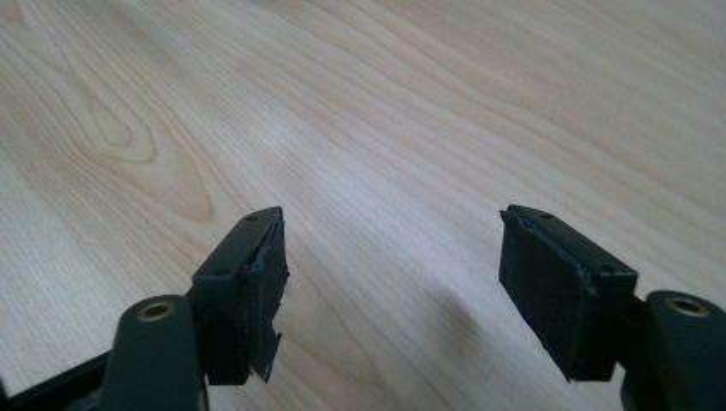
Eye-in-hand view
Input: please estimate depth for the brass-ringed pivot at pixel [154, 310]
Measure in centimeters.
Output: Roughly 6.3 cm.
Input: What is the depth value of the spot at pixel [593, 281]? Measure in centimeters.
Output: Roughly 6.5 cm.
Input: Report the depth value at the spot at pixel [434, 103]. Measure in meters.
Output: Roughly 0.166 m.
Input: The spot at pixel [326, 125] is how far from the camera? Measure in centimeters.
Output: Roughly 15.6 cm.
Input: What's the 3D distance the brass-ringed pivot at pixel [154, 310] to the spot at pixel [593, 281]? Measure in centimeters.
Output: Roughly 7.6 cm.
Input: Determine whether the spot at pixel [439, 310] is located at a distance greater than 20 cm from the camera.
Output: No.
